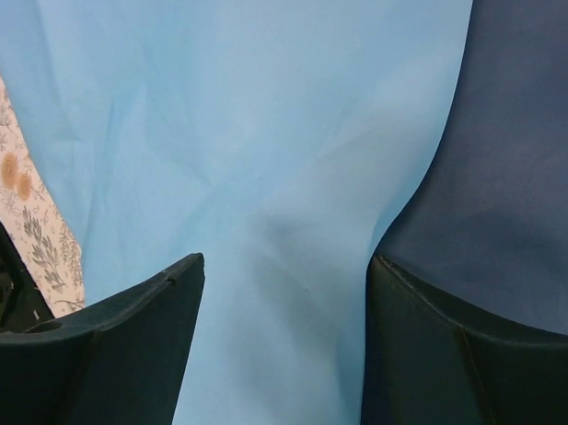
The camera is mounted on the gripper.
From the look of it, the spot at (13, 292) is 14.9 in from the camera.
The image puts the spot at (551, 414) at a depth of 1.9 in.
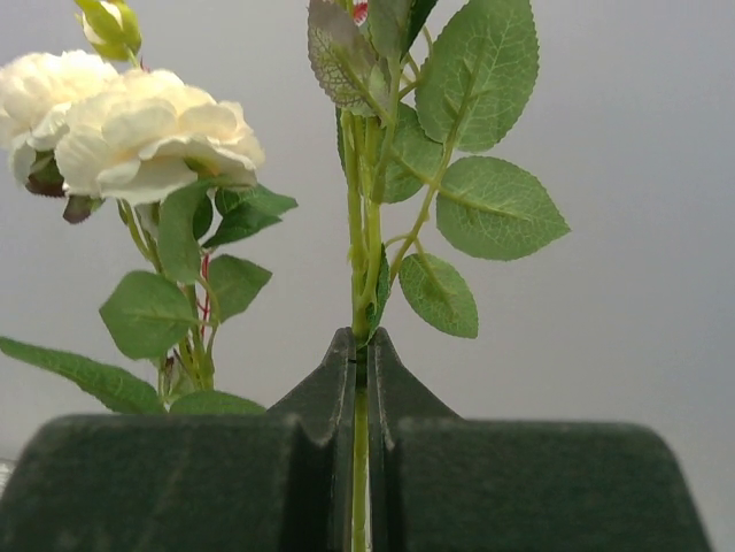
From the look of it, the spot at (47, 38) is 19.8 in from the camera.
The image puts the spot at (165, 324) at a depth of 6.8 in.
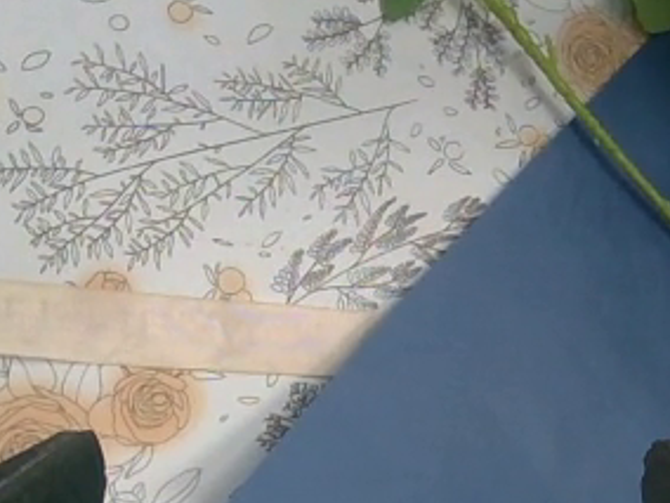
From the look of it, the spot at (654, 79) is 16.4 in from the camera.
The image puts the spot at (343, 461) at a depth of 12.9 in.
